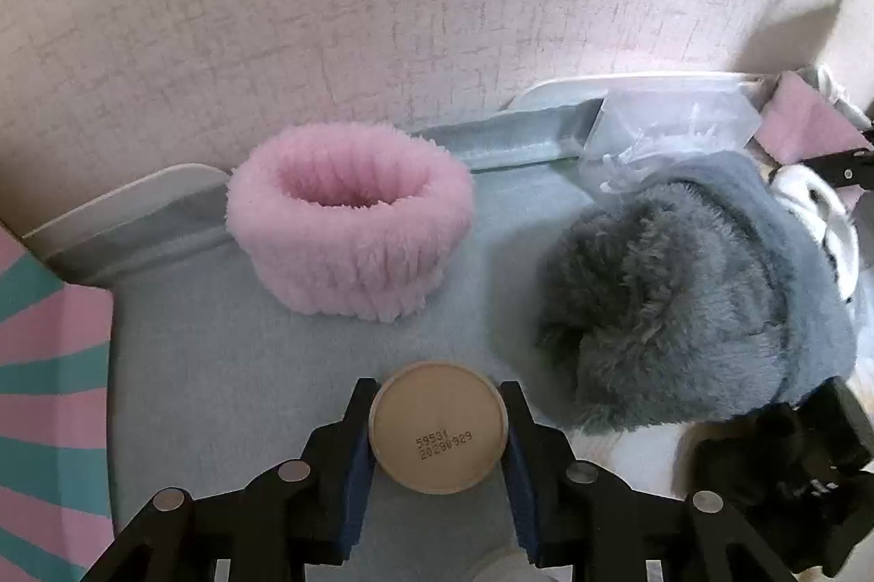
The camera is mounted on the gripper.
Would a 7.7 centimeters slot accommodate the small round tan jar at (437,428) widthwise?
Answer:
yep
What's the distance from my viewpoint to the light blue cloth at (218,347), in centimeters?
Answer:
Maybe 11.2 centimeters.
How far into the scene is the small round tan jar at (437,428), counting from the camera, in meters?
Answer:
Looks like 0.092 meters.
